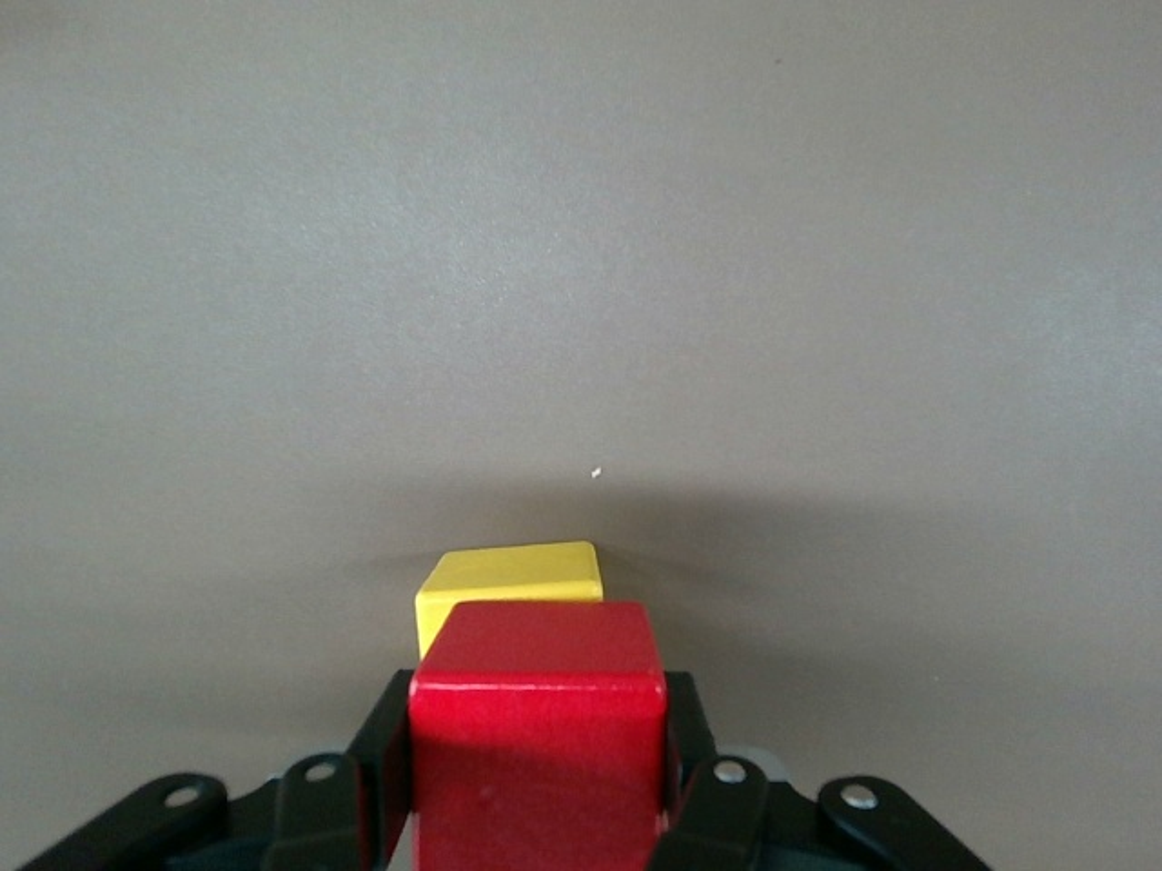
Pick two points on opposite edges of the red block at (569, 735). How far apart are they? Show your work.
Physical span ≈ 4.8 cm
Endpoints: (413, 735), (663, 735)
Apparent span = 663 − 413 = 250 px
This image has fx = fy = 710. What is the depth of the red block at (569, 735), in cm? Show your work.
Distance from the camera = focal length × physical span / apparent span = 710 × 4.8 / 250 = 13.6 cm
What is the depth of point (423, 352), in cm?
22.6
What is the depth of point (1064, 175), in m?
0.228
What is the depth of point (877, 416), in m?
0.233
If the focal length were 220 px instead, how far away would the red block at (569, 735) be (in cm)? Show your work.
Distance from the camera = focal length × physical span / apparent span = 220 × 4.8 / 250 = 4.2 cm
